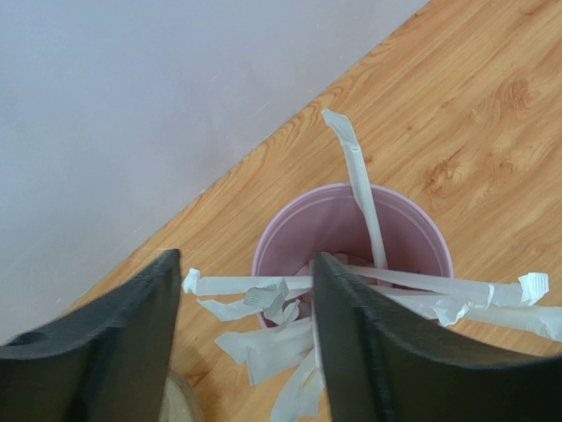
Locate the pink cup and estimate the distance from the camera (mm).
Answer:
[332, 226], 279 mm

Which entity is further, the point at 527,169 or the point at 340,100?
the point at 340,100

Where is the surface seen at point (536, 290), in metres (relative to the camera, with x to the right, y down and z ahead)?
(0.092, 0.029, 0.157)

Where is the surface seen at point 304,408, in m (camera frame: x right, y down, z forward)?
(0.009, 0.074, 0.156)

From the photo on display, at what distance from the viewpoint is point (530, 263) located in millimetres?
365

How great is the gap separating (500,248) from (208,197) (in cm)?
27.1

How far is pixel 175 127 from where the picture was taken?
1.063 ft

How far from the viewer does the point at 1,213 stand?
0.259 meters

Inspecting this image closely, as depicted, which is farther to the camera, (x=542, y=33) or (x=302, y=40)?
(x=542, y=33)

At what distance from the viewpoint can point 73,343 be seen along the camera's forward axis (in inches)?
2.62

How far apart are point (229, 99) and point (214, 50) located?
0.183ft

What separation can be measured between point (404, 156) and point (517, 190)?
0.102m

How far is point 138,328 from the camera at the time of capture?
0.091 metres

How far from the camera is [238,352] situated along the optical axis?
174mm

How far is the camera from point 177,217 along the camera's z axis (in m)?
0.416

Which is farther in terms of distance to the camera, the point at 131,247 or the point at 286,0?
the point at 131,247

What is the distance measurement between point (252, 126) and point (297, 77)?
0.062 metres

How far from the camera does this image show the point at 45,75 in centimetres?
21.9
